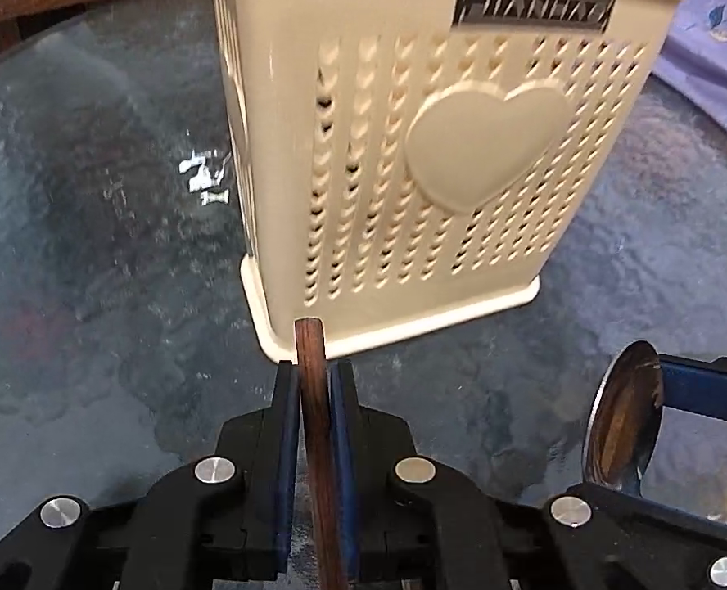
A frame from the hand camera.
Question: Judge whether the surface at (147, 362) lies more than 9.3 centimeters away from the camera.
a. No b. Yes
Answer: b

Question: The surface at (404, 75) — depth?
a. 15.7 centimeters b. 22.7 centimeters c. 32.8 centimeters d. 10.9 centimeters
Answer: d

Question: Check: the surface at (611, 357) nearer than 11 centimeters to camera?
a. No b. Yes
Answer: a

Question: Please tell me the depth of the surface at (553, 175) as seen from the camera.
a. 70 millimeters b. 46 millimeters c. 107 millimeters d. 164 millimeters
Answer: d

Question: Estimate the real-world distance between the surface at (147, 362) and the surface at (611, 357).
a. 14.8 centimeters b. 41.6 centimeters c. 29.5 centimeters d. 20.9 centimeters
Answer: d

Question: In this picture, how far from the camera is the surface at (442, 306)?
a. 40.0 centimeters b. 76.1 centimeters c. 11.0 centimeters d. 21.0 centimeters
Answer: d

